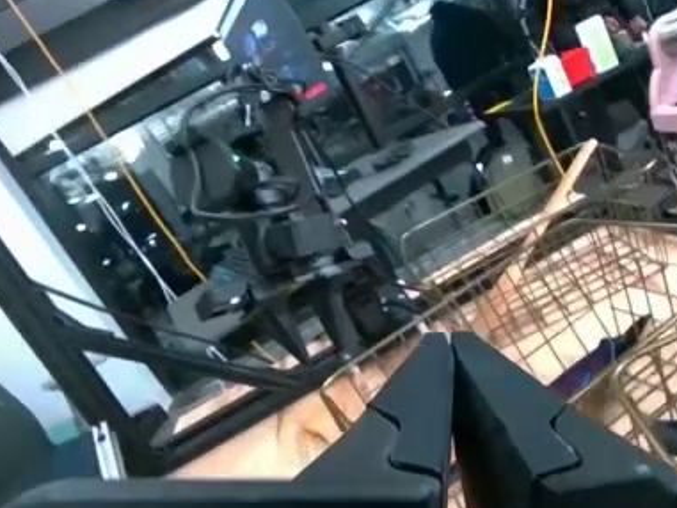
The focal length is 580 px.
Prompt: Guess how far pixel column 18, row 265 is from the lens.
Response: 0.742 m

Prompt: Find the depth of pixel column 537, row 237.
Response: 0.682 m

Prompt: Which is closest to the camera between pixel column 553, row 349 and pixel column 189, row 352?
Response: pixel column 553, row 349

